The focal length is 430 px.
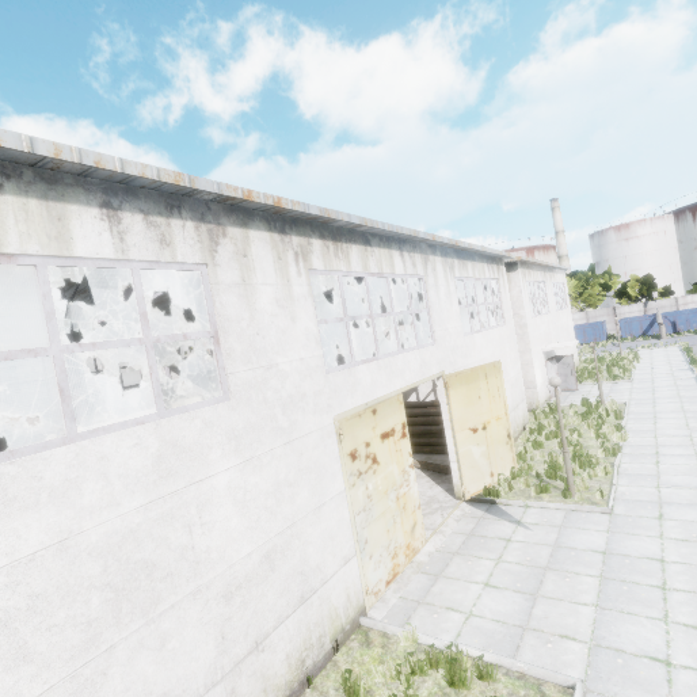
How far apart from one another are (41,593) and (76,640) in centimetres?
69

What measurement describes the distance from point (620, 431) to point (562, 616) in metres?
11.9

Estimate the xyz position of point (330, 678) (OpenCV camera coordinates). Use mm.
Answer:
(-321, 5506, 7175)

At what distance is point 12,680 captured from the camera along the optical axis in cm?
394

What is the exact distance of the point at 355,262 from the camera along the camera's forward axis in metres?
9.94

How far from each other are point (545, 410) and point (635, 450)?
24.4 ft

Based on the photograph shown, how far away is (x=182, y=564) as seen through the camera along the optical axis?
5.51 metres

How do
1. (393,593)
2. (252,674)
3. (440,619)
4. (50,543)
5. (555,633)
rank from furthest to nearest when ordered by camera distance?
(393,593) → (440,619) → (555,633) → (252,674) → (50,543)

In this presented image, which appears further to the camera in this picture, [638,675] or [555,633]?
[555,633]

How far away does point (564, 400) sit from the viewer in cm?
2498

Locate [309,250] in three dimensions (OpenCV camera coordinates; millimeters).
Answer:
(-785, -1943, 8578)

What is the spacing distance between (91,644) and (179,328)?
751 inches

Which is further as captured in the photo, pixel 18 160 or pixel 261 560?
pixel 261 560

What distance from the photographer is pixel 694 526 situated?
10.2 metres

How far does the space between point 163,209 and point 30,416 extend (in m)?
16.9

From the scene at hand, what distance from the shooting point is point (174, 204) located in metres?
6.10

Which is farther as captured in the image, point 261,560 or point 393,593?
point 393,593

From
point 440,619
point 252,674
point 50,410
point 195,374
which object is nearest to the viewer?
point 252,674

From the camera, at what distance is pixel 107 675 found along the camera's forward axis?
4618 millimetres

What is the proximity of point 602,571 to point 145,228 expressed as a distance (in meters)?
10.5

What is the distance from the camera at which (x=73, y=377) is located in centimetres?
1212

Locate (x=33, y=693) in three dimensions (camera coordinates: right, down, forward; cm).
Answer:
(-307, 336, 405)

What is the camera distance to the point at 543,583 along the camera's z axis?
8894 mm
